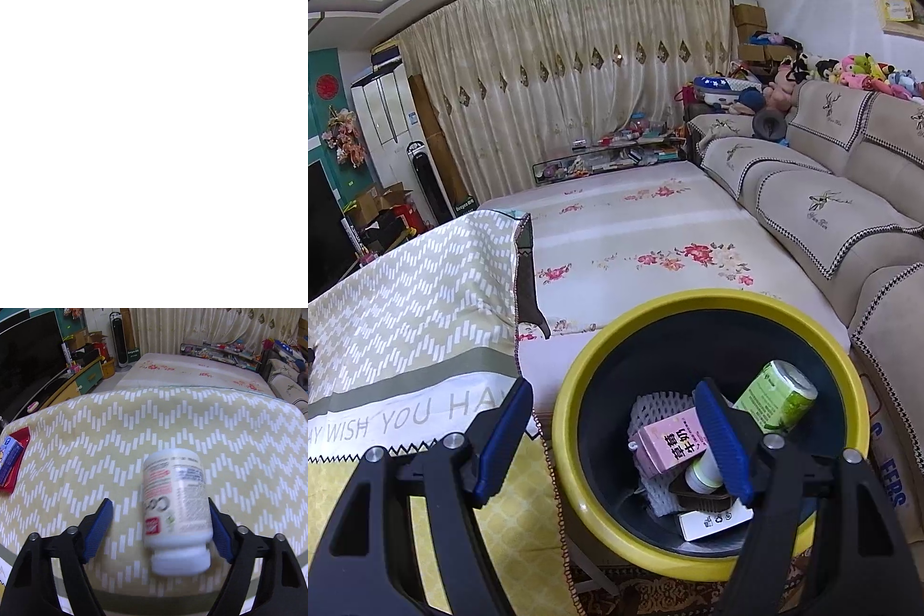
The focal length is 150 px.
Operator: Tell me if the white plastic bottle seen at (x=175, y=498) is farther away than the zigzag-patterned tablecloth seen at (x=109, y=440).
Robot: no
Operator: which one is more distant point (x=42, y=467) or point (x=99, y=357)
Robot: point (x=99, y=357)
Operator: For this image, determine the depth of point (x=92, y=539). Answer in millimetres.
Robot: 72
Operator: Estimate the distance from the camera to point (x=152, y=436). Answer in millimetres.
Robot: 152
Operator: Please report the distance between the lens and point (x=182, y=380). Answer in millimetres.
Robot: 1194
Operator: depth of point (x=114, y=446)
Answer in millimetres.
Robot: 148
Operator: What's the 3D distance the zigzag-patterned tablecloth seen at (x=109, y=440) to the white plastic bottle seen at (x=175, y=498) (millimetres)?
Robot: 105
Operator: Say how far point (x=152, y=436) is from point (x=92, y=539). Answer in millimetres.
Robot: 113
